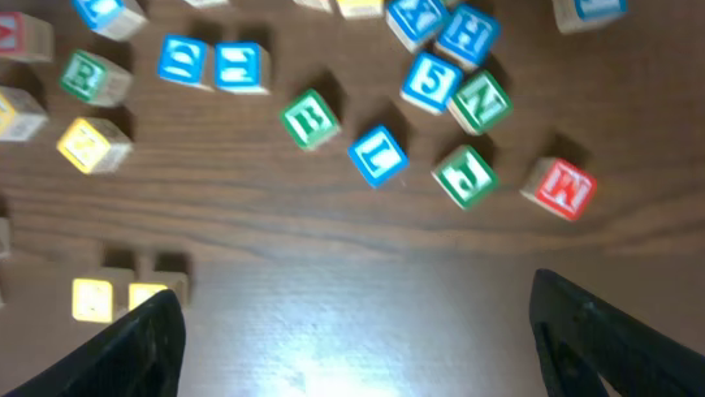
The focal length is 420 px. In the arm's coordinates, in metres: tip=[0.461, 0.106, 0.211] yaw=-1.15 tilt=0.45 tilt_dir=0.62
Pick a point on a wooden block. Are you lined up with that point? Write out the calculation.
Wooden block: pixel (94, 143)
Where the gripper would land: (373, 211)
Gap right in the picture: about -0.199 m
Gap up in the picture: about 0.049 m
Picture right, in the arm's axes = (cos(yaw), sin(yaw)) = (cos(-1.15), sin(-1.15)) = (0.408, -0.913)
Picture up, in the arm's axes = (-sin(yaw), cos(yaw)) = (0.913, 0.408)
Move = gap right * picture right + gap up * picture up = -0.199 * (0.408, -0.913) + 0.049 * (0.913, 0.408) = (-0.036, 0.202) m
Target = tip + move = (0.461, 0.106) + (-0.036, 0.202) = (0.425, 0.308) m
Distance to move = sqrt((-0.036)^2 + 0.202^2) = 0.205 m
Lined up (within 0.02 m)? 0.205 >= 0.02, so no
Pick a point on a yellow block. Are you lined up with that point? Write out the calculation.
Yellow block: pixel (91, 290)
Where the gripper would land: (373, 211)
Gap right in the picture: about -0.204 m
Gap up in the picture: about -0.058 m
Picture right, in the arm's axes = (cos(yaw), sin(yaw)) = (cos(-1.15), sin(-1.15)) = (0.408, -0.913)
Picture up, in the arm's axes = (-sin(yaw), cos(yaw)) = (0.913, 0.408)
Move = gap right * picture right + gap up * picture up = -0.204 * (0.408, -0.913) + (-0.058) * (0.913, 0.408) = (-0.136, 0.163) m
Target = tip + move = (0.461, 0.106) + (-0.136, 0.163) = (0.325, 0.269) m
Distance to move = sqrt((-0.136)^2 + 0.163^2) = 0.212 m
Lined up (within 0.02 m)? 0.212 >= 0.02, so no
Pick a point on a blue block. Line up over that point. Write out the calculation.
Blue block: pixel (377, 155)
Where the gripper would land: (373, 211)
Gap right in the picture: about 0.004 m
Gap up in the picture: about 0.041 m
Picture right, in the arm's axes = (cos(yaw), sin(yaw)) = (cos(-1.15), sin(-1.15)) = (0.408, -0.913)
Picture up, in the arm's axes = (-sin(yaw), cos(yaw)) = (0.913, 0.408)
Move = gap right * picture right + gap up * picture up = 0.004 * (0.408, -0.913) + 0.041 * (0.913, 0.408) = (0.039, 0.013) m
Target = tip + move = (0.461, 0.106) + (0.039, 0.013) = (0.500, 0.119) m
Distance to move = sqrt(0.039^2 + 0.013^2) = 0.041 m
Lined up already (within 0.02 m)? 0.041 >= 0.02, so no
